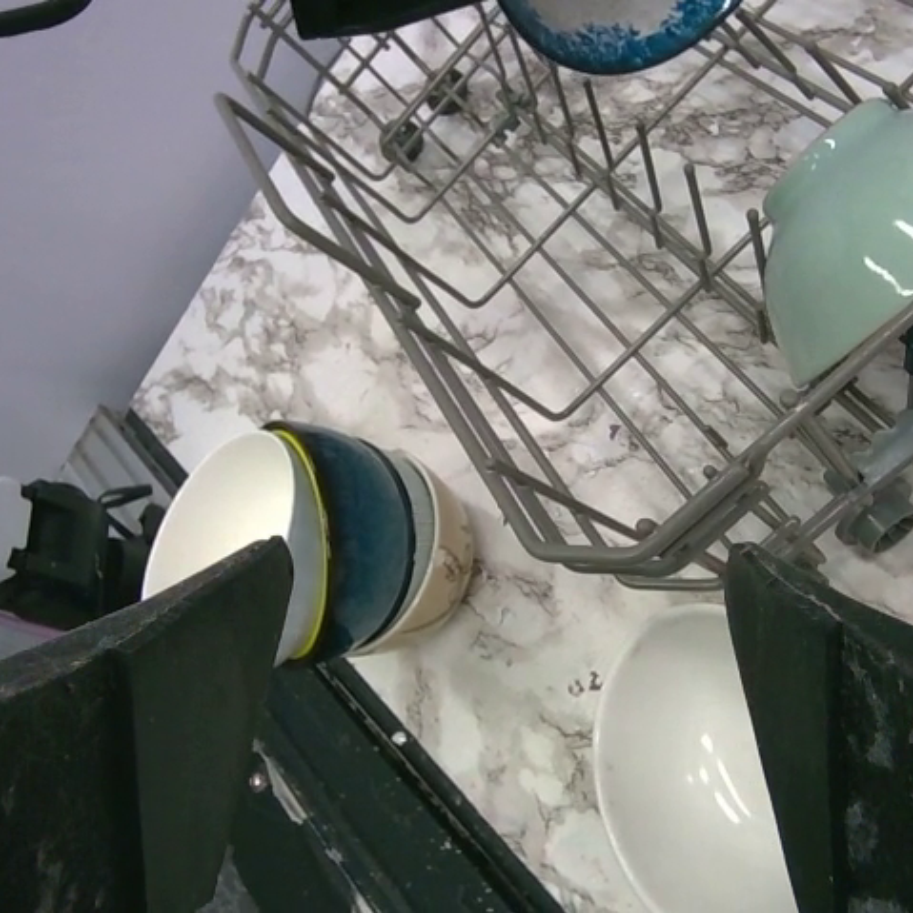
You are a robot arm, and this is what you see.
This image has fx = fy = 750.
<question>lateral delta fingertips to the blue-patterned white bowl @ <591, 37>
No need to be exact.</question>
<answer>0.03 m to the right</answer>
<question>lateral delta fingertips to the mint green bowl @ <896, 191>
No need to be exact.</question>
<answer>0.12 m to the right</answer>
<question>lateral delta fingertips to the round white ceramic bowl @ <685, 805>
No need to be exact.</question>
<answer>0.07 m to the right</answer>
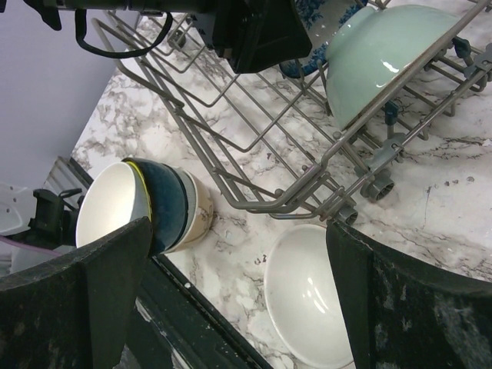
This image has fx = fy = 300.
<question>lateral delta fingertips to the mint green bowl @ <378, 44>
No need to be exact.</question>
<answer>0.10 m to the right</answer>
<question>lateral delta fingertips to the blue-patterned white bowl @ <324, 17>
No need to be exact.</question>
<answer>0.08 m to the right</answer>
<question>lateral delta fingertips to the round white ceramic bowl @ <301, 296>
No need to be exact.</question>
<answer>0.06 m to the right</answer>
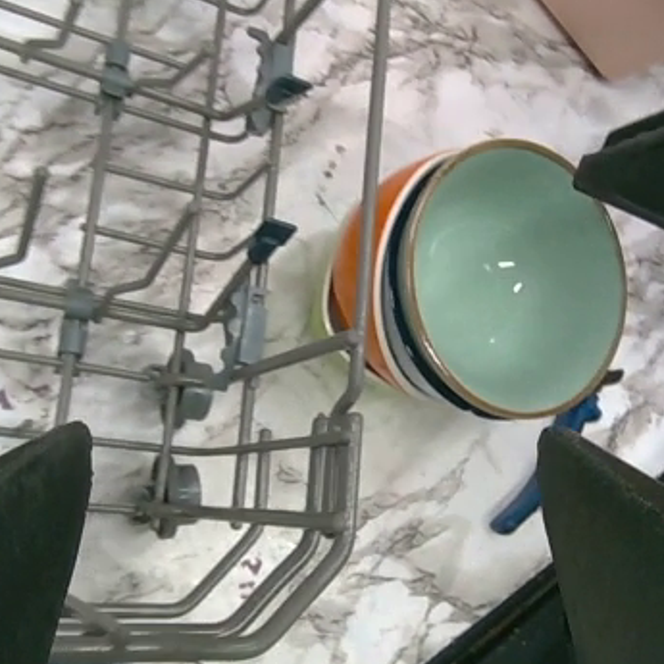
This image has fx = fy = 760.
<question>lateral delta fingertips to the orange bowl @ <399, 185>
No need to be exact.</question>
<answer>0.03 m to the right</answer>
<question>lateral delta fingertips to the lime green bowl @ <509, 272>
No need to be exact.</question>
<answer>0.09 m to the right</answer>
